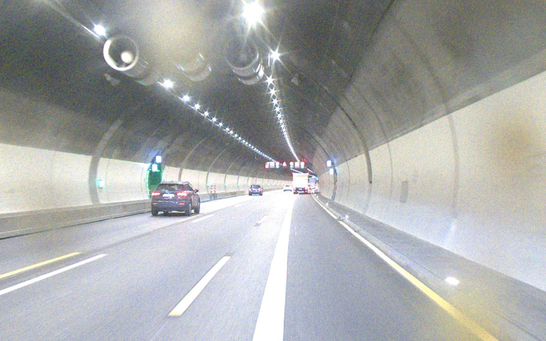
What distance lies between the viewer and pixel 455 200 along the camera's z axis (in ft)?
48.3

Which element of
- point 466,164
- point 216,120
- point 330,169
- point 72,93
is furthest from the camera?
point 216,120

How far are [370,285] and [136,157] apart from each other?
140ft

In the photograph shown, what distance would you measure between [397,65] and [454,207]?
13.9 ft

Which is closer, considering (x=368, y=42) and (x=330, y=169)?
(x=368, y=42)

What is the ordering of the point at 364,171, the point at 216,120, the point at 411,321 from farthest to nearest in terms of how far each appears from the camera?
the point at 216,120 → the point at 364,171 → the point at 411,321

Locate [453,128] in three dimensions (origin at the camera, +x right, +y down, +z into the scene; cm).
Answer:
(420, -94, 1467)

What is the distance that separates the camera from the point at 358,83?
2360 cm

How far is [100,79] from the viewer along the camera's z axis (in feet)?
107

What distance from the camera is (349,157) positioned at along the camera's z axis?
4152 centimetres

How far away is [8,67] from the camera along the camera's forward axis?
24538mm

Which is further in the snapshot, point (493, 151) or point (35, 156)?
point (35, 156)

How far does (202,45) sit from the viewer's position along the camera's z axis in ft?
97.7

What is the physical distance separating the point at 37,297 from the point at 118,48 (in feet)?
67.1

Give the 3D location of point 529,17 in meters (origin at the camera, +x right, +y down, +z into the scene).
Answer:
(3.64, -2.08, 8.90)

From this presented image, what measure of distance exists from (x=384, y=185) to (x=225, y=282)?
676 inches

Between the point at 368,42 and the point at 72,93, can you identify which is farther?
the point at 72,93

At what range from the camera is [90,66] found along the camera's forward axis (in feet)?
97.8

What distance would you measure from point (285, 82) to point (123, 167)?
55.0 feet

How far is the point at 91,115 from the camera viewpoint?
36.2 meters

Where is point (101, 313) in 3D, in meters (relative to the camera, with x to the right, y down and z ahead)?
(-2.14, 1.71, 8.07)

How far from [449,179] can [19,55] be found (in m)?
16.9

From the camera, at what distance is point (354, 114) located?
29.2 meters
